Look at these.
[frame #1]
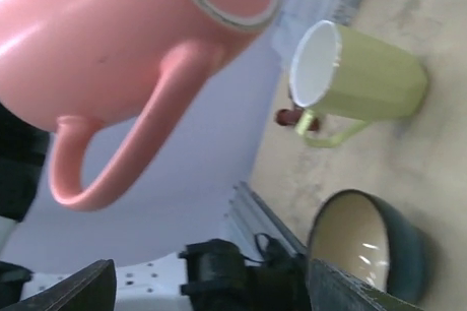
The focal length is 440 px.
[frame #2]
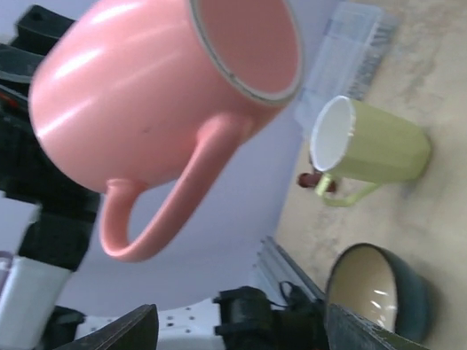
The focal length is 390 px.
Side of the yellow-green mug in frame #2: right.
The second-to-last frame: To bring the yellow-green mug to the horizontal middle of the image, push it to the left.
